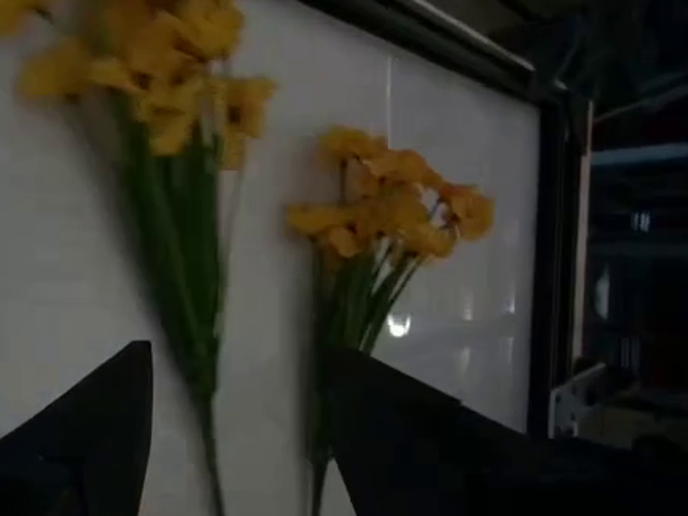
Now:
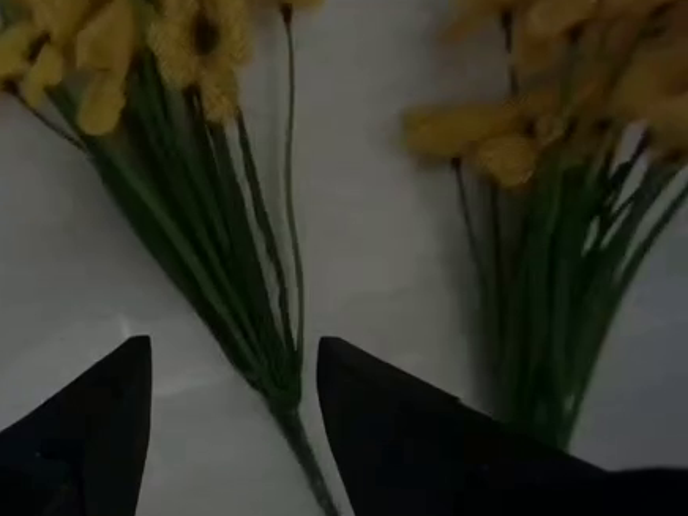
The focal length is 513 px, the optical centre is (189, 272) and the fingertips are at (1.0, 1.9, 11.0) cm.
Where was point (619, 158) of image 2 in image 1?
[379, 255]
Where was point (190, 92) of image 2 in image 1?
[211, 145]
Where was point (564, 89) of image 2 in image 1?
[373, 208]
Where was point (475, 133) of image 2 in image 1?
[328, 223]
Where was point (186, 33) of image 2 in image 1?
[225, 109]
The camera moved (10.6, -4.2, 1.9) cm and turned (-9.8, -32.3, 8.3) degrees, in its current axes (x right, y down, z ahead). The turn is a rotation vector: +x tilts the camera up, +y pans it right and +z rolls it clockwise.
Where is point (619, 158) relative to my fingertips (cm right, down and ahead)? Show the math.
Match in image 1: (379, 255)
Lens distortion: small
Corrected for the turn = (379, 255) rotated by (9.8, 32.3, -8.3) degrees = (861, 55)
Disparity in x = 861 - 619 = 242 px
Pixels from centre = 861 - 189 = 672 px
Depth = (focal length * move right - pixels from centre * move ahead) / disparity = (513 * 10.6 - 672 * 1.9) / 242 = (5437.8 - 1276.8) / 242 = 4161 / 242 = 17.2 cm
Right of the camera ≈ 14.6 cm
Down from the camera ≈ -3.9 cm
Offset = (right, down, depth) - fingertips = (14.6, -3.9, 17.2) - (1.0, 1.9, 11.0) = (13.6, -5.8, 6.2) cm
Between the fingers? no
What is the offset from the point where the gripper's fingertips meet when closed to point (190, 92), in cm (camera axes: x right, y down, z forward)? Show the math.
Match in image 1: (211, 145)
Lens distortion: small
Corrected for the turn = (211, 145) rotated by (9.8, 32.3, -8.3) degrees = (524, -22)
Disparity in x = 524 - 190 = 334 px
Pixels from centre = 524 - 189 = 335 px
Depth = (focal length * move right - pixels from centre * move ahead) / disparity = (513 * 10.6 - 335 * 1.9) / 334 = (5437.8 - 636.5) / 334 = 4801.3 / 334 = 14.4 cm
Right of the camera = (x - centre x) * depth / focal length = (190 - 189) * 14.4 / 513 = 0.0 cm
Down from the camera = (y - centre y) * depth / focal length = (92 - 272) * 14.4 / 513 = -5.1 cm
Offset = (right, down, depth) - fingertips = (0.0, -5.1, 14.4) - (1.0, 1.9, 11.0) = (-1.0, -7.0, 3.4) cm
Between the fingers? no
